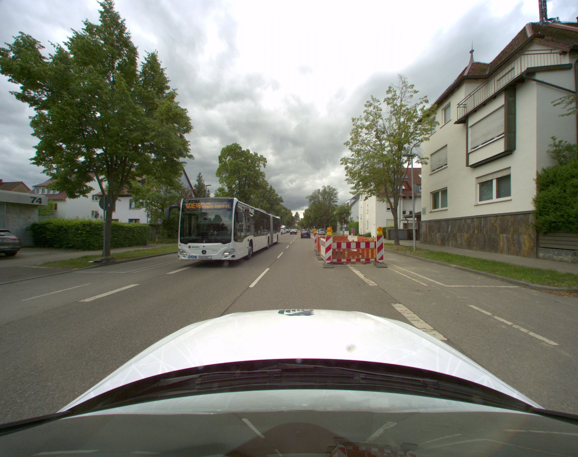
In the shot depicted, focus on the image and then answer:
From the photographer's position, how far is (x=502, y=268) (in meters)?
7.41

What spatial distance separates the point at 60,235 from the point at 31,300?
13.0 metres

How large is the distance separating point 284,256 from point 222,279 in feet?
19.6

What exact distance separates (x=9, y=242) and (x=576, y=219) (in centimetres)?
2364

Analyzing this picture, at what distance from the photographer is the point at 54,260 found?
10.5m

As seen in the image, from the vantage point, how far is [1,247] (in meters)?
9.88

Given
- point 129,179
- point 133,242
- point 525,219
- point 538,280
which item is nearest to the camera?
point 538,280

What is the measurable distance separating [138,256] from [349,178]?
14.6 m

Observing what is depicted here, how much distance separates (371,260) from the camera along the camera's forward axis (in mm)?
9202

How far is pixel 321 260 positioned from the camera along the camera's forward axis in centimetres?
1075

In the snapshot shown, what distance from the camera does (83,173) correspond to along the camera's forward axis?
11.1 m

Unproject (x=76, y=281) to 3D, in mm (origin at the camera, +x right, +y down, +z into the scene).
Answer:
(-6722, 1679, 6720)

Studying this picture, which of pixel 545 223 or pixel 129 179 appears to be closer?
pixel 545 223

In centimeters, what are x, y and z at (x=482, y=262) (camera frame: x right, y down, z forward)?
(757, 140, 862)

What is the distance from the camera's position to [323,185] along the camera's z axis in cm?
6908

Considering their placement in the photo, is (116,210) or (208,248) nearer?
(208,248)

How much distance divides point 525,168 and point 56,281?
19061mm

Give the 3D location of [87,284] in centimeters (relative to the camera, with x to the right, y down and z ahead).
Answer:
(-613, 169, 645)

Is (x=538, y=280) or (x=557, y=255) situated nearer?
(x=538, y=280)

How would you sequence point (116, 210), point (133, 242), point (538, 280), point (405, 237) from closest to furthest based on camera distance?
point (538, 280)
point (133, 242)
point (405, 237)
point (116, 210)

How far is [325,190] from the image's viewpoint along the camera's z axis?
229 feet

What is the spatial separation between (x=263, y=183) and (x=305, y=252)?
21.5m

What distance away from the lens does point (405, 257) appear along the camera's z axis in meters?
11.6
